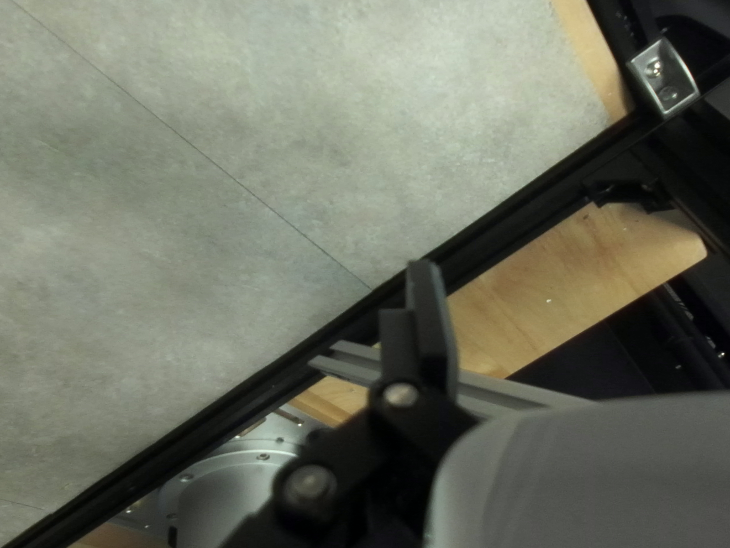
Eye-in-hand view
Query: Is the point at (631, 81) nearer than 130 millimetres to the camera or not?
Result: No
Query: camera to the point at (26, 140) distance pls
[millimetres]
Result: Roughly 254 millimetres
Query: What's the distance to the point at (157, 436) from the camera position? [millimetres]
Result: Roughly 403 millimetres
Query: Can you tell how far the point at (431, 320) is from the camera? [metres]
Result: Roughly 0.122 metres
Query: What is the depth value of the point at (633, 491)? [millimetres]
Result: Roughly 70 millimetres
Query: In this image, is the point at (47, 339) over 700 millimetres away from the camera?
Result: No
